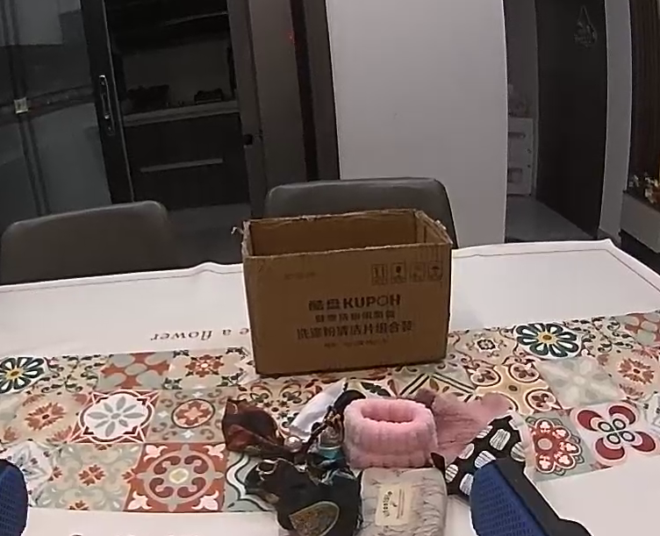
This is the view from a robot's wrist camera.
point (524,203) camera distance: 3.8 m
dist point (635,120) to point (526,521): 3.1 m
point (147,127) distance from lens: 3.5 m
distance camera to point (169,24): 3.5 m
point (526,521) z-depth: 0.1 m
point (635,120) distance from lens: 2.5 m
